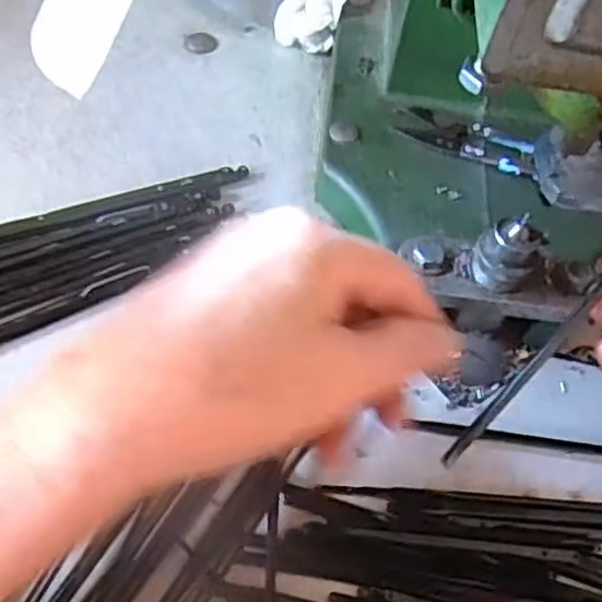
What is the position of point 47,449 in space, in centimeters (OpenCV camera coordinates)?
(-5.8, 3.4, 16.6)

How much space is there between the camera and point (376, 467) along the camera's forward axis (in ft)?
0.914

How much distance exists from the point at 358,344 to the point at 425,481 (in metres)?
0.099

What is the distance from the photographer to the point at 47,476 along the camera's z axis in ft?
0.535

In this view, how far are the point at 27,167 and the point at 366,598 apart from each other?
0.797ft

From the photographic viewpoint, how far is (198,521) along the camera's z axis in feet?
0.843

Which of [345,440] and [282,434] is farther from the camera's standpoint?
[345,440]

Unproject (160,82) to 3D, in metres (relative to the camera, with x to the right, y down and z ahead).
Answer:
(-0.075, -0.116, 0.389)

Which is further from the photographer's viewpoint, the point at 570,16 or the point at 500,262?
the point at 500,262

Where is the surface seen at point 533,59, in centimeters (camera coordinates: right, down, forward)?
(5.6, -5.9, 17.8)

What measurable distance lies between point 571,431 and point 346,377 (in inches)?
5.74

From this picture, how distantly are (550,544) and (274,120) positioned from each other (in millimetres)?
240

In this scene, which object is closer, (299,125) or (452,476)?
(452,476)

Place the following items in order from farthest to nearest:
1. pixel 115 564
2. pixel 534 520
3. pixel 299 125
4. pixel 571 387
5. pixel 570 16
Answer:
1. pixel 299 125
2. pixel 571 387
3. pixel 534 520
4. pixel 115 564
5. pixel 570 16

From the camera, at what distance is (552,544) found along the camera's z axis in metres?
0.265

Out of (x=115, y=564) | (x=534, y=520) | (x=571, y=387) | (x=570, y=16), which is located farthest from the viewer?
(x=571, y=387)

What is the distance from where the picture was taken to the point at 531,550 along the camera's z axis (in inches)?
10.34

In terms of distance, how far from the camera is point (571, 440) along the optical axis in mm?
295

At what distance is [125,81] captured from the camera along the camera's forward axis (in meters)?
0.386

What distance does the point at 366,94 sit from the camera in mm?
357

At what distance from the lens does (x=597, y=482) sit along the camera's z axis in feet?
0.939

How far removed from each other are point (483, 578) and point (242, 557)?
0.087m

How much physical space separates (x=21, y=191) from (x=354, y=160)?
0.153 metres
